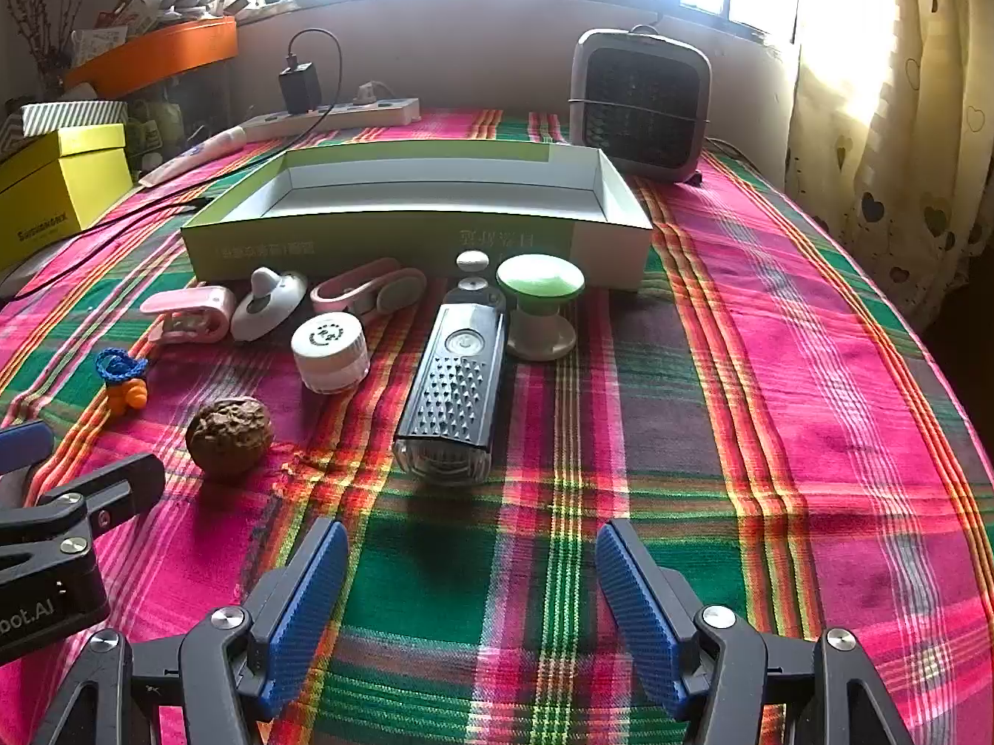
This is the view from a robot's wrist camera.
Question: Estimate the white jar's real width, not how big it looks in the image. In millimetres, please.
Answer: 26

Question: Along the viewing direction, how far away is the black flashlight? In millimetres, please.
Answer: 133

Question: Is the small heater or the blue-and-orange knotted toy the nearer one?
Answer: blue-and-orange knotted toy

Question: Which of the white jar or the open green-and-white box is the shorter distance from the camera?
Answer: white jar

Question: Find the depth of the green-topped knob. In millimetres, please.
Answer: 158

